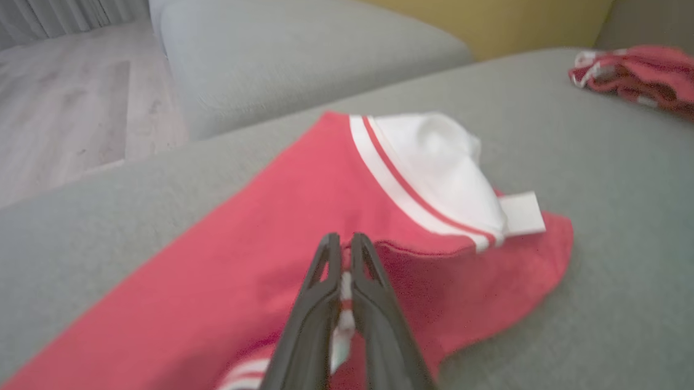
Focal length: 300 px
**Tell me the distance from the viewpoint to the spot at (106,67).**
approx. 172.6 cm

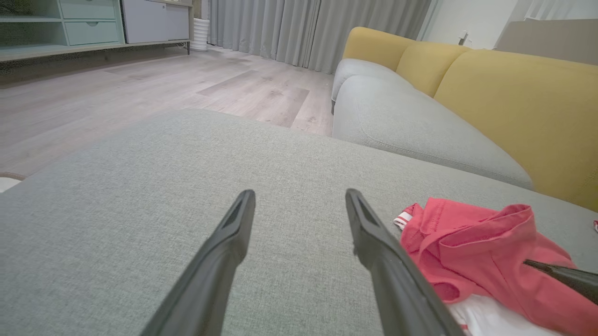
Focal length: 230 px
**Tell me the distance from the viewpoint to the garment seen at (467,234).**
approx. 18.8 cm

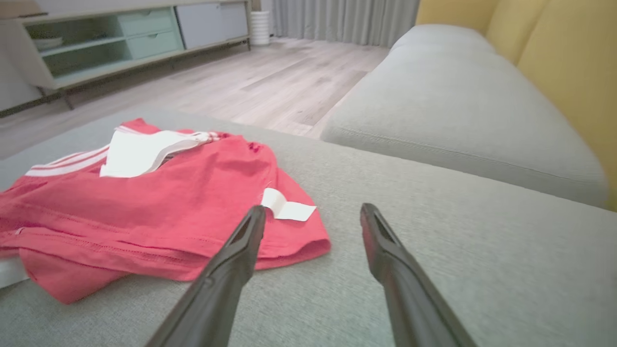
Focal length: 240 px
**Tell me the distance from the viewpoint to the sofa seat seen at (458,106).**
approx. 50.7 cm

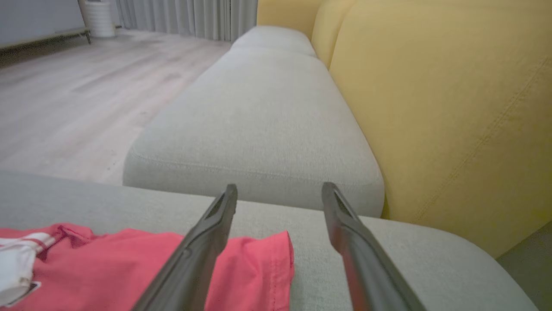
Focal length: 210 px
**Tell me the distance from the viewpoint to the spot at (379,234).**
approx. 29.0 cm

